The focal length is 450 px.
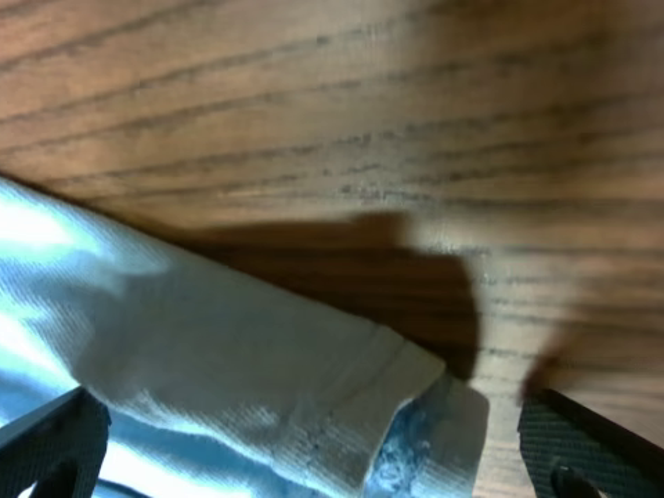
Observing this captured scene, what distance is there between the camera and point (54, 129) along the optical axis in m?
0.09

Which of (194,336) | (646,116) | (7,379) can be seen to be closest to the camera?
(646,116)

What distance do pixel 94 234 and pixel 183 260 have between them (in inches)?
0.80

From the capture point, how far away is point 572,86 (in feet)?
0.21

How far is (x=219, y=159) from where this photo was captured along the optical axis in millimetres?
82

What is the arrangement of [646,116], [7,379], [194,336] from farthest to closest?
[7,379], [194,336], [646,116]

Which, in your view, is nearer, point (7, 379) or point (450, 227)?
point (450, 227)

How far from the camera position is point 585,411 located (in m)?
0.08

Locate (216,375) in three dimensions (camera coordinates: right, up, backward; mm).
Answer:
(-23, -25, -88)

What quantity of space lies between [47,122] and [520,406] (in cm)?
11.6

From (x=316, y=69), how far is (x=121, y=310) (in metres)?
0.07

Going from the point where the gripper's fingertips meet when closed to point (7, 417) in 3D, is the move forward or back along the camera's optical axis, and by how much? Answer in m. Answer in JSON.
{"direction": "forward", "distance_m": 0.026}

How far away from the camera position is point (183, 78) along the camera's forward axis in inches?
2.92

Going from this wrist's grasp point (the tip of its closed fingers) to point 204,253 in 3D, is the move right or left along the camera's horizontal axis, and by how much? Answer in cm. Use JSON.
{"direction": "left", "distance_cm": 2.3}

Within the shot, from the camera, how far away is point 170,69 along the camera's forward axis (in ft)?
0.24

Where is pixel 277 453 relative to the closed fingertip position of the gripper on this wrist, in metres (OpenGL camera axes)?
(-0.006, -0.003, 0.013)

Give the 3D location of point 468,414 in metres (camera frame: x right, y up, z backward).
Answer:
(0.027, -0.032, -0.089)

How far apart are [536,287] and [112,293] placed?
0.09 meters

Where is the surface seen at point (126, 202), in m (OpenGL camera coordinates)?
(-0.043, 0.010, -0.092)

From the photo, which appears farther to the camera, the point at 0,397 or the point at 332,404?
the point at 0,397

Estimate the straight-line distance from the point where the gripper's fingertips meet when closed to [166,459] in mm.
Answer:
42

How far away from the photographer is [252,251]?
3.64 inches

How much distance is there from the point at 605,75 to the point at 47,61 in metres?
0.09

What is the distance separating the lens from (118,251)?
9.4 centimetres

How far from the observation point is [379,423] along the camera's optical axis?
0.262 feet

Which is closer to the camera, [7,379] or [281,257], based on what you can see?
[281,257]

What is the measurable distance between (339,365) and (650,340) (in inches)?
2.28
